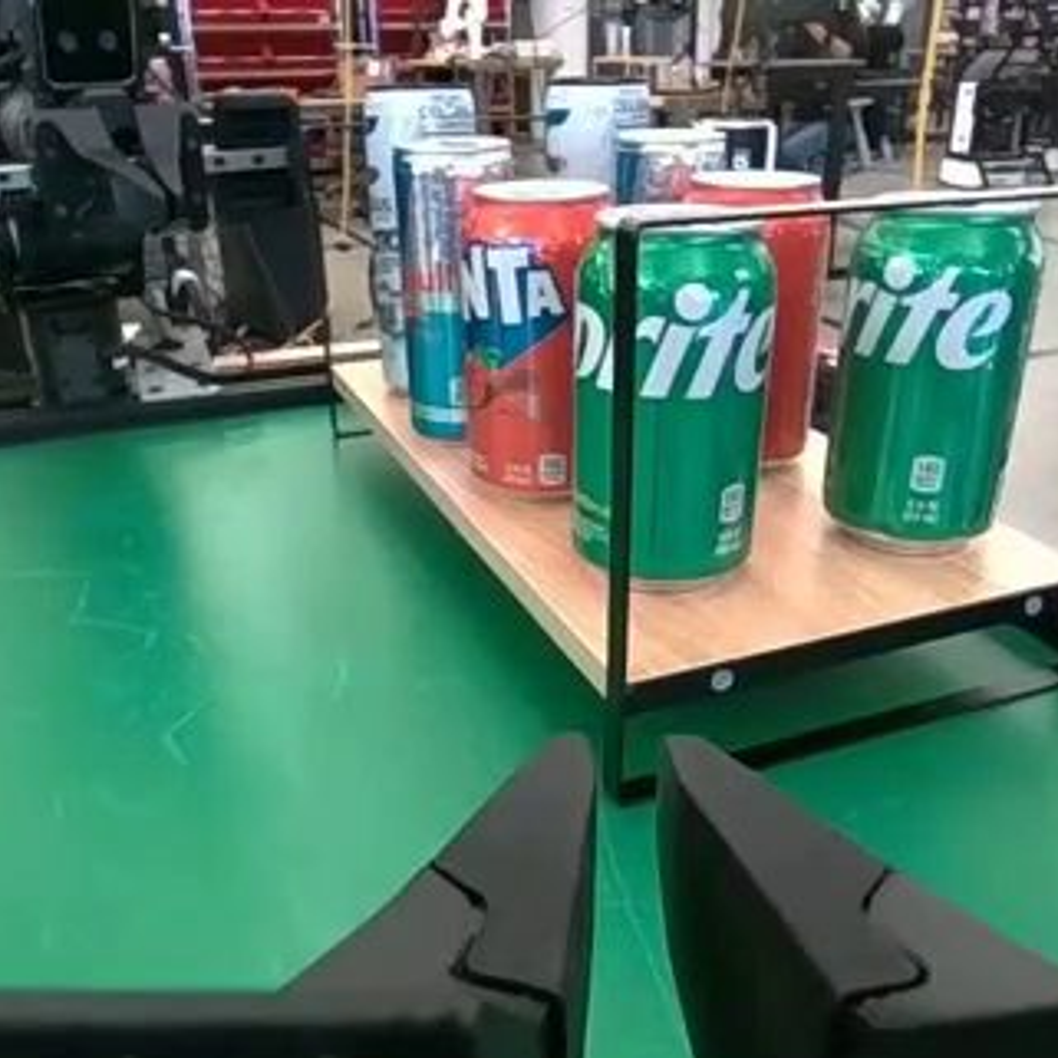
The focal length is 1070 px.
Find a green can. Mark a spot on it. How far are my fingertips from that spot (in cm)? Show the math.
Where the fingertips would meet: pixel (631, 776), depth ~ 10.9 cm
Green can: pixel (944, 262), depth ~ 34.8 cm
Ahead = object depth - fingertip depth = 34.8 - 10.9 = 23.9 cm
Right of the fingertips ~ 12.6 cm
Down from the fingertips ~ -12.8 cm
Total distance = sqrt(ahead**2 + right**2 + down**2) = sqrt(23.9**2 + 12.6**2 + (-12.8)**2) = 29.9 cm
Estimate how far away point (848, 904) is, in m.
0.07
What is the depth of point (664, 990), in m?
0.28
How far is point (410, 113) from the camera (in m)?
0.50
